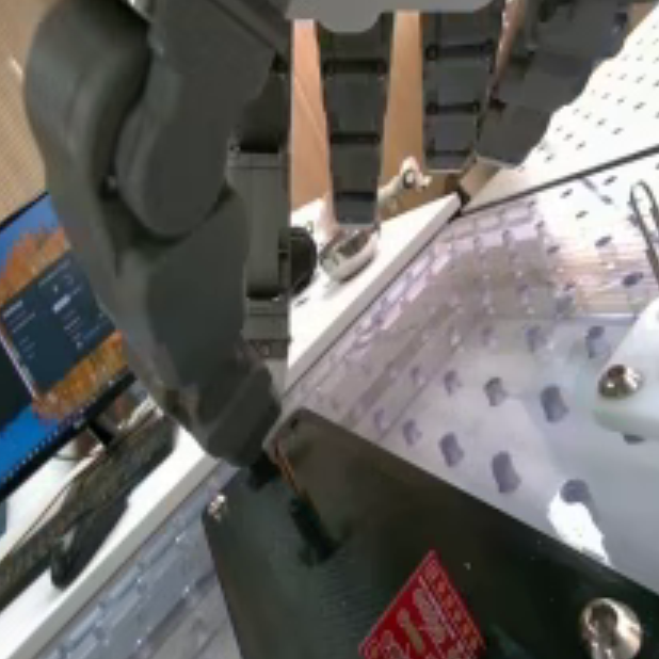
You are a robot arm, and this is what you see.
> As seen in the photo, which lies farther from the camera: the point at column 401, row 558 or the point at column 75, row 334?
The point at column 75, row 334
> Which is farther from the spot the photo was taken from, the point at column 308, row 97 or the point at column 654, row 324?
The point at column 308, row 97
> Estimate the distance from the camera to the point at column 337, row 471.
Roughly 6.7 in
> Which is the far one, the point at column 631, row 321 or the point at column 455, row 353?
The point at column 455, row 353
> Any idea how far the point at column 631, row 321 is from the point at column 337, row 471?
Roughly 4.2 in
